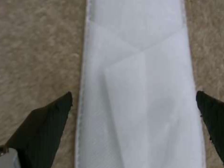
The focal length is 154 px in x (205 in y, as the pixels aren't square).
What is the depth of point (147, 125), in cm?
13.1
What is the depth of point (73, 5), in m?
0.14
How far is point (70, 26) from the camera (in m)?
0.13
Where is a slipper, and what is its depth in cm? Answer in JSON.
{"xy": [141, 79], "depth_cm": 13.4}
